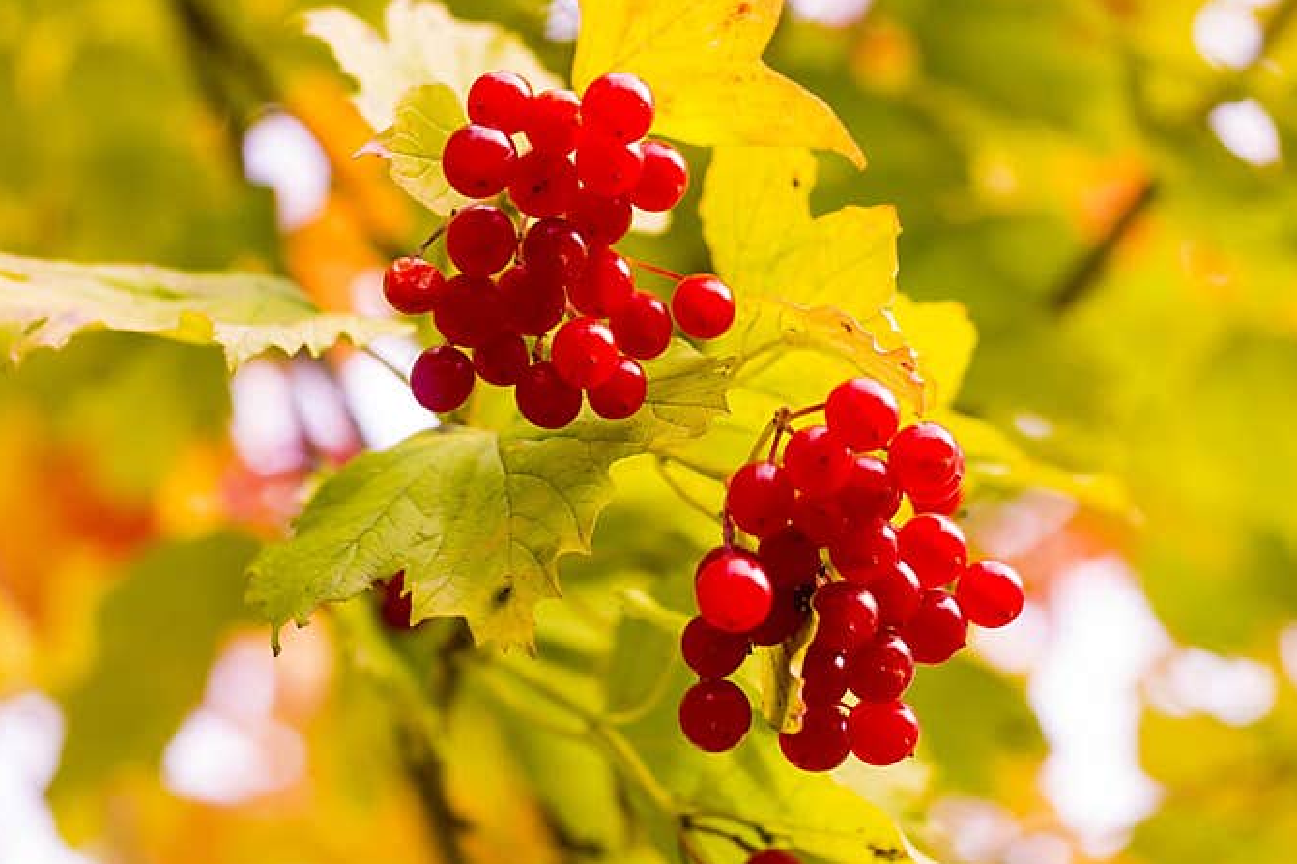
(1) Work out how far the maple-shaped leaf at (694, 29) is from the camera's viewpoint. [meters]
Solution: 0.331 meters.
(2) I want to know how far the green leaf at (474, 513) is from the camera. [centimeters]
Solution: 32.5 centimeters.
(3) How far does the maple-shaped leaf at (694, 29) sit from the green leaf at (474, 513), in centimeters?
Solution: 6.8 centimeters.
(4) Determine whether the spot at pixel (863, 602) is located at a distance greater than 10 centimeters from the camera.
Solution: Yes.
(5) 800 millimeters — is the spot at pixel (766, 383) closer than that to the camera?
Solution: Yes.
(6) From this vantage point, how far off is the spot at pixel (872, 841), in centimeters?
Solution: 33.4 centimeters.
